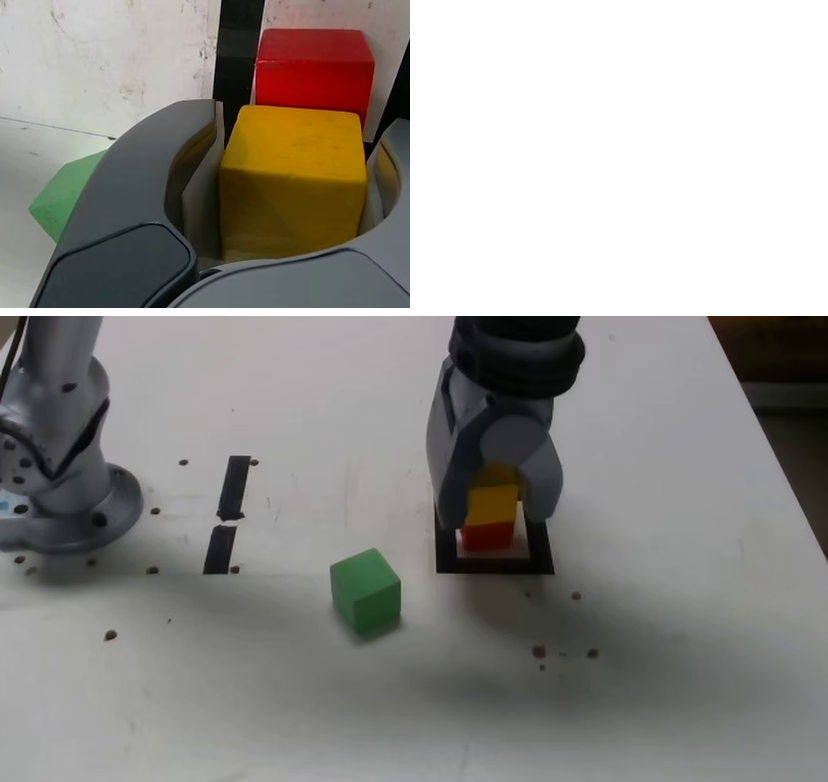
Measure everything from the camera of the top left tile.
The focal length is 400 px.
The solid red cube at 315,75 is how far from the camera, in metres? 0.136 m.
At what distance from the camera does the point at 271,54 appear, in metres? 0.142 m.
Which is further off, the point at 270,55 or the point at 66,143? The point at 66,143.
please estimate depth for the point at 302,98
Use metres. 0.141 m.
